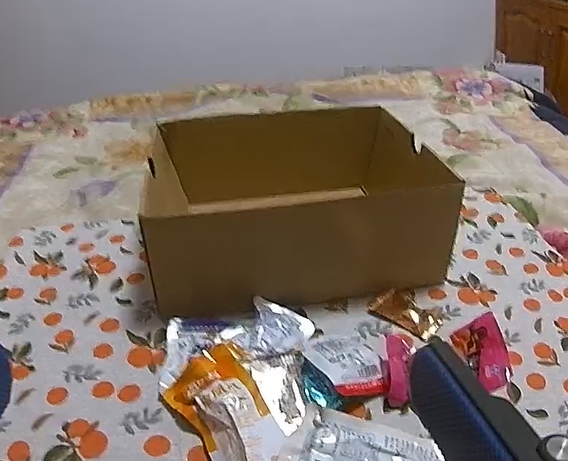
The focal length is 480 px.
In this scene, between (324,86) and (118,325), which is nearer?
(118,325)

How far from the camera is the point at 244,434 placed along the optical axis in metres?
0.316

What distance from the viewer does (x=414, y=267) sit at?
483 millimetres

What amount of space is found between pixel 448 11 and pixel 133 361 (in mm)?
2043

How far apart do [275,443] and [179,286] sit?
18.4 cm

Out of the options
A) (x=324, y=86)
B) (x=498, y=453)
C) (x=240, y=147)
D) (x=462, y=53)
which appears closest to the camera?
(x=498, y=453)

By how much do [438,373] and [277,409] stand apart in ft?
0.859

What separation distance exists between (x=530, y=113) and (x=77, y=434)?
45.65 inches

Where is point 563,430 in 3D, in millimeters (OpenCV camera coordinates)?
(248, 171, 335)

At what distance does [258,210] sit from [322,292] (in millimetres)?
123

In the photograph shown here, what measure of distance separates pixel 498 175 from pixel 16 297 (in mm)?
759

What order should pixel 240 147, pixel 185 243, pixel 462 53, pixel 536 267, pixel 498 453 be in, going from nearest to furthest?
pixel 498 453 < pixel 185 243 < pixel 536 267 < pixel 240 147 < pixel 462 53

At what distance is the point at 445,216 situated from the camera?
45.4 centimetres

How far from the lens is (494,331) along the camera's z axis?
0.380m

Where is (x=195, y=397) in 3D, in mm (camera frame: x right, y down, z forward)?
(-65, 130, 349)

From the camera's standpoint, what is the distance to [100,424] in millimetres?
351

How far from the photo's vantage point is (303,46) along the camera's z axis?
6.174ft

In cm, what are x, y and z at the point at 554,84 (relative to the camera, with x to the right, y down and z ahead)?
(112.0, -56.2, 165.2)

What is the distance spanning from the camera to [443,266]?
492mm

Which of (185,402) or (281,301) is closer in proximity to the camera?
(185,402)

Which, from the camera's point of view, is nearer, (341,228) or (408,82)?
(341,228)

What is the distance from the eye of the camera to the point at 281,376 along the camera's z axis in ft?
1.194

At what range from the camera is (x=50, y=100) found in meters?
1.775
